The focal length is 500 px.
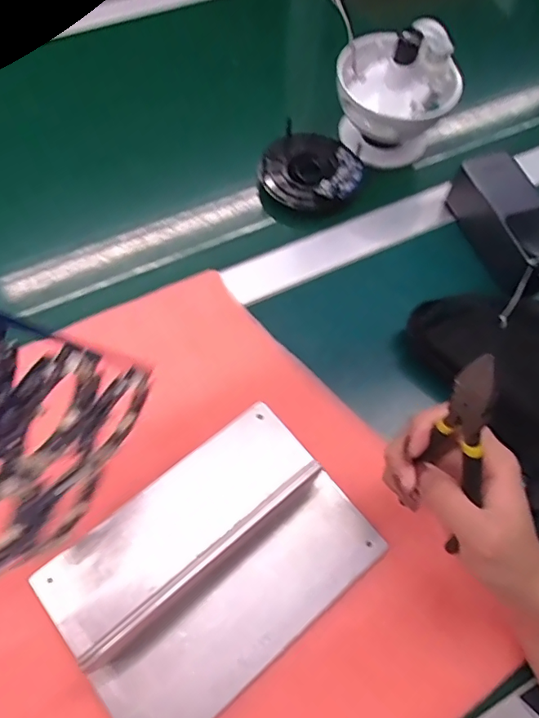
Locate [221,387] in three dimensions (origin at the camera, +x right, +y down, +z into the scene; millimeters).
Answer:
(-40, 23, 415)

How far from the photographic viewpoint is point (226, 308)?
0.437 meters

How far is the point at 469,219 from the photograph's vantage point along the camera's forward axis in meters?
0.476

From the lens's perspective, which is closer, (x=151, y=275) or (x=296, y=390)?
(x=296, y=390)

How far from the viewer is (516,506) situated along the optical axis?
0.283 m

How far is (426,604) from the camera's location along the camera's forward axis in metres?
0.346

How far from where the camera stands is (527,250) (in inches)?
16.91

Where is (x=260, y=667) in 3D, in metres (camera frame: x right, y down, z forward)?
(-0.006, 0.199, 0.323)

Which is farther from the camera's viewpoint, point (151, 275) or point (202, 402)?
point (151, 275)

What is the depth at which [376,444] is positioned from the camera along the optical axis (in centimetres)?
38.6

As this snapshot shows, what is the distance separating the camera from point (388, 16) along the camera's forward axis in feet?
2.571

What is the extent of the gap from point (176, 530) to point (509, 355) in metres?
0.301

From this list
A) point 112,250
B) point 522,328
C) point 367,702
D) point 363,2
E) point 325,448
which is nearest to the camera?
point 367,702

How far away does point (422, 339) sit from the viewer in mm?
408

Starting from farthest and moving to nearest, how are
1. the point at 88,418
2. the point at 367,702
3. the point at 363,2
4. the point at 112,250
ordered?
the point at 363,2 > the point at 112,250 > the point at 367,702 > the point at 88,418

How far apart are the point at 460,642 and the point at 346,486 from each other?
125 mm

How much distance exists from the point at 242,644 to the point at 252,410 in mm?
159

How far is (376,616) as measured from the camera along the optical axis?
0.342 meters

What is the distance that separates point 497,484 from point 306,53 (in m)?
0.768

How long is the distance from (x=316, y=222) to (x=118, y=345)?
0.780 feet

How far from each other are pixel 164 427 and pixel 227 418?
0.051 meters

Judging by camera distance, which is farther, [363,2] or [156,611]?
[363,2]

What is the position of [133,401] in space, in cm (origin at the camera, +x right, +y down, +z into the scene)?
(-8.9, 2.8, 32.8)
